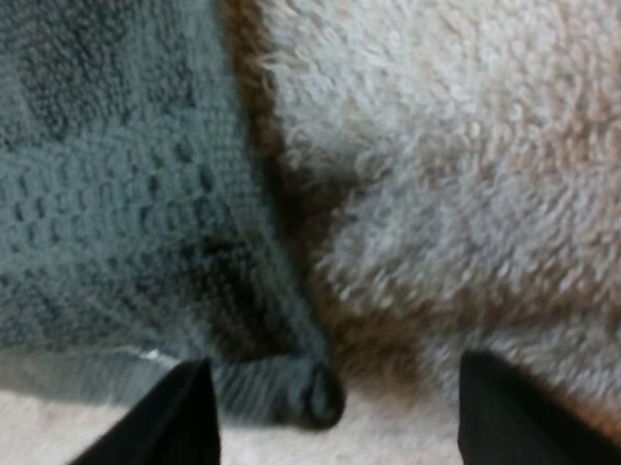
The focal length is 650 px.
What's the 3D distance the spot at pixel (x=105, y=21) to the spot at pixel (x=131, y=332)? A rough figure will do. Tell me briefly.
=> ~7 cm
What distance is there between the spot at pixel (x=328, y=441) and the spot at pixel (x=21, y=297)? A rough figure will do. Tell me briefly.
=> Close to 7 cm.
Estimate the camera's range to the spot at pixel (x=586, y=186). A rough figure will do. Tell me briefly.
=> Maybe 9 cm.
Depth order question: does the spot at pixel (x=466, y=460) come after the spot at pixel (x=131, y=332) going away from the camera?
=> No
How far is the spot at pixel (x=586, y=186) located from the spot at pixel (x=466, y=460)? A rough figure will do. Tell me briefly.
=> Around 5 cm, point to point.
